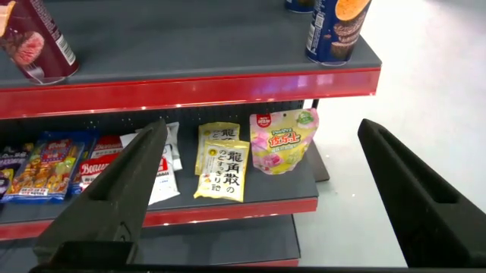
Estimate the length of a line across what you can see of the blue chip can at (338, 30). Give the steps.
Physical size ≈ 6.1 cm
Edge pixels: (311, 25), (358, 34)
Size in pixels = √((358 - 311)² + (34 - 25)²) = 48 px
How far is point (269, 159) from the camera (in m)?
0.688
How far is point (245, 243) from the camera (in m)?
1.005
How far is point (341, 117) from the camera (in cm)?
161.1
